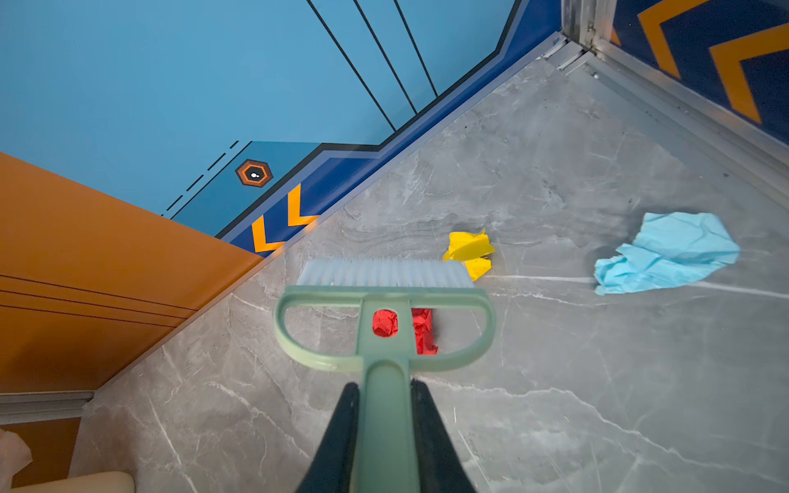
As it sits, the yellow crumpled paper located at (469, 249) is 1.5cm tall.
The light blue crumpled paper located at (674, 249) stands 2.0cm high.
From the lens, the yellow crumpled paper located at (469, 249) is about 29.5cm away.
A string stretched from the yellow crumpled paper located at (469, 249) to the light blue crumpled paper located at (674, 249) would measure 15.9cm.
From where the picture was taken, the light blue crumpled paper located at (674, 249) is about 21.9cm away.
